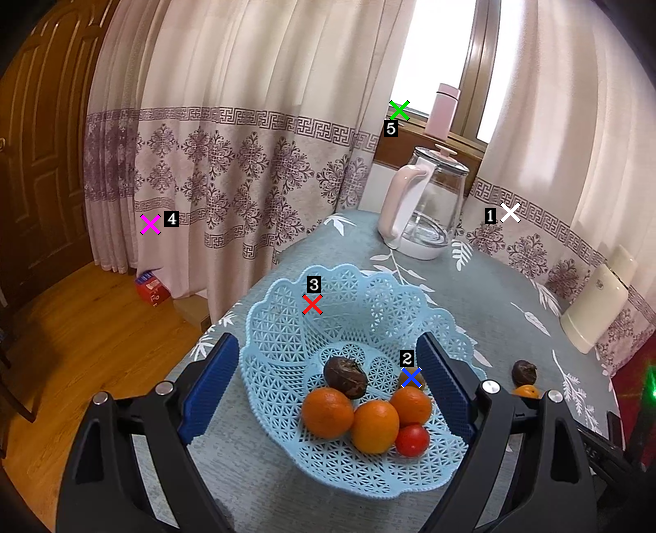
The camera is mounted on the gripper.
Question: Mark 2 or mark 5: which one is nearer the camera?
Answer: Mark 2.

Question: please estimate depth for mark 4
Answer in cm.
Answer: 92.7 cm.

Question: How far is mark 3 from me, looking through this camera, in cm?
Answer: 24.1 cm.

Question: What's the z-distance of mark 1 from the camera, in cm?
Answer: 51.9 cm.

